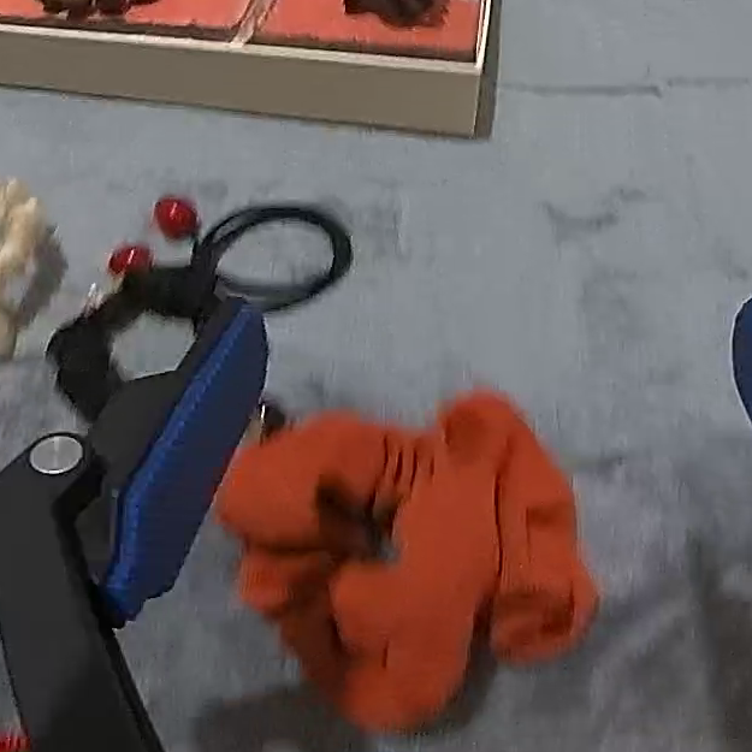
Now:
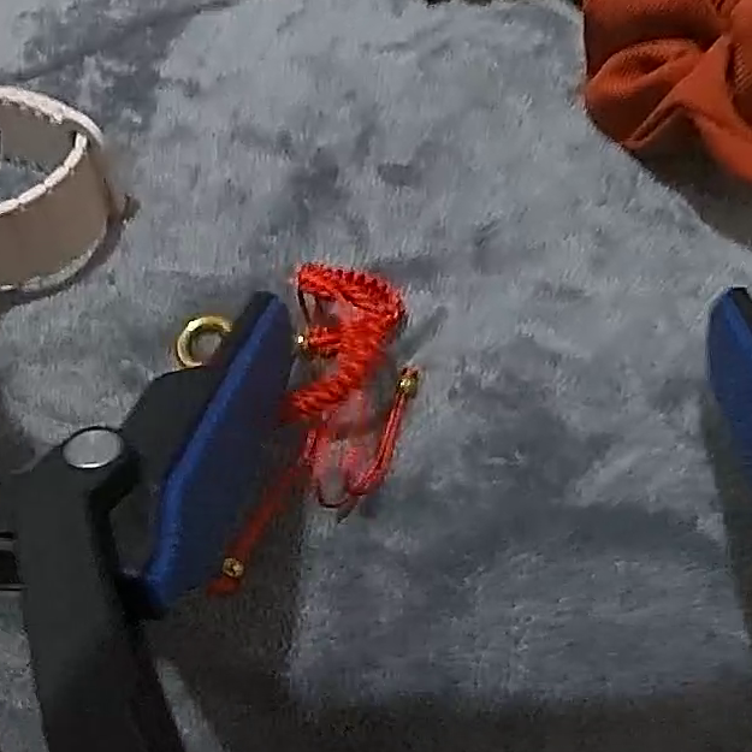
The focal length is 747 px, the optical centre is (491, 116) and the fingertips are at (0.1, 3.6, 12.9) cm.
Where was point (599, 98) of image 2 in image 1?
[248, 597]
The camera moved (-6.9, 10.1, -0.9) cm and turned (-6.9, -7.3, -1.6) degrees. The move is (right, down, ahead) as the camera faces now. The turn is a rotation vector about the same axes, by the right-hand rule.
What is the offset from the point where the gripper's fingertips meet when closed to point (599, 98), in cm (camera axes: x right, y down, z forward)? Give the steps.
Same point in image 1: (248, 597)
Lens distortion: too large to triangulate
Estimated depth ≈ 17.6 cm
Right of the camera = (x − centre x) × depth ÷ focal length = (599 − 491) × 17.6 ÷ 747 = 2.5 cm
Down from the camera = (y − centre y) × depth ÷ focal length = (98 − 116) × 17.6 ÷ 747 = -0.4 cm
From the fingertips = (right, down, depth) − fingertips = (2.5, -0.4, 17.6) − (0.1, 3.6, 12.9) = (2.4, -4.0, 4.7) cm
Would closing now pinch that exact spot? no
